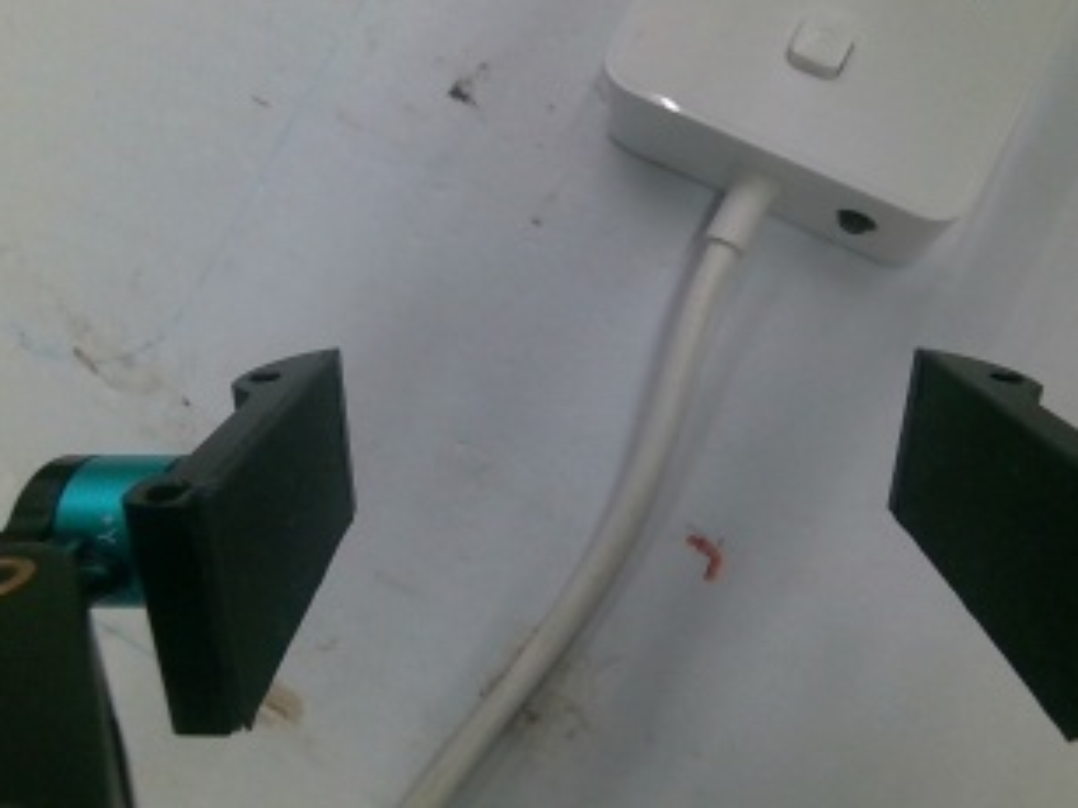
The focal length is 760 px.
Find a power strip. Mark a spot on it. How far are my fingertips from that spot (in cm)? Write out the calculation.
Where the fingertips would meet: pixel (621, 438), depth: about 11.4 cm
Power strip: pixel (838, 82), depth: about 16.4 cm
Forward = object depth - fingertip depth = 16.4 - 11.4 = 5.0 cm
Right of the fingertips: about 5.1 cm
Down from the fingertips: about -7.4 cm
Distance = sqrt(forward^2 + right^2 + down^2) = sqrt(5.0^2 + 5.1^2 + (-7.4)^2) = 10.3 cm
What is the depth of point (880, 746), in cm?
16.8
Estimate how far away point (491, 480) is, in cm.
18.8
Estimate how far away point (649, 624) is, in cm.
17.8
